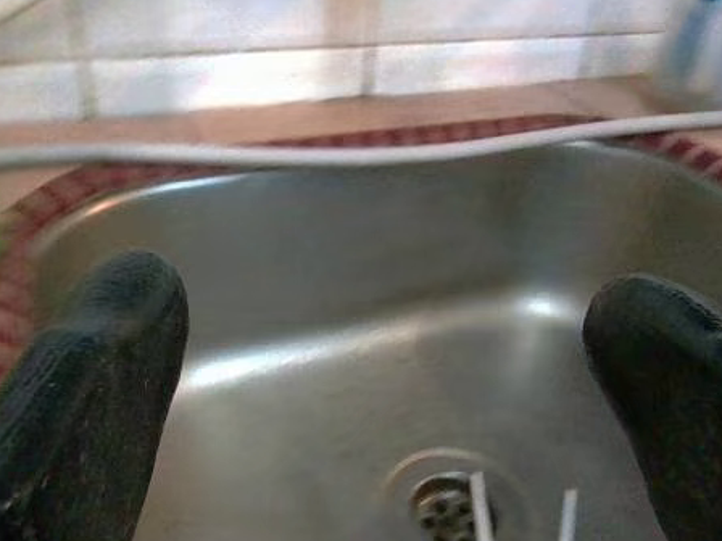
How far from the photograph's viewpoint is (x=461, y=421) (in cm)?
42.8

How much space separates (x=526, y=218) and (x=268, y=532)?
26.9 cm

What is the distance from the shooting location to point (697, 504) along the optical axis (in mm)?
76

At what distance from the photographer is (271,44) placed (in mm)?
425

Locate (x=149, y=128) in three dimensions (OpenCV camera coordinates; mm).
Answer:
(-132, -89, 397)

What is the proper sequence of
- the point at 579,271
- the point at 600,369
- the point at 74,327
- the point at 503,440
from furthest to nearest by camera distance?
the point at 579,271, the point at 503,440, the point at 600,369, the point at 74,327

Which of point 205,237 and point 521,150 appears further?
point 521,150

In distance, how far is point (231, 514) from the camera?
0.358 meters

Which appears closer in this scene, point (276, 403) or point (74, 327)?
point (74, 327)

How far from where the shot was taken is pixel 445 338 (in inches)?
18.88

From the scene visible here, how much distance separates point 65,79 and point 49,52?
0.70 inches

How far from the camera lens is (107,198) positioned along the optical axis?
1.112 feet

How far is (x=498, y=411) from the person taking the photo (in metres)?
0.436

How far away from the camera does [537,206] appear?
1.496 ft

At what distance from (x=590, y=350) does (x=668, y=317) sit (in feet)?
0.062

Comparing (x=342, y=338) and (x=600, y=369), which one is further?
(x=342, y=338)

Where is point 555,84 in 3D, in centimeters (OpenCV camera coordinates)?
(15.4, -14.9, 51.5)

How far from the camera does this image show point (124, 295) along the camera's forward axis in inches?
3.34

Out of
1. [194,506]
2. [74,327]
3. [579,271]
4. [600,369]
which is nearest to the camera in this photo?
[74,327]

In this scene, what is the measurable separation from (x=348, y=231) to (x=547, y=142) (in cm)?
14.2

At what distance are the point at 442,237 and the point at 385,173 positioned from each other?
2.80 inches

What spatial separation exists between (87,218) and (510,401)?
291 millimetres

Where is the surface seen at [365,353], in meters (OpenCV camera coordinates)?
(0.002, 0.058, 0.459)
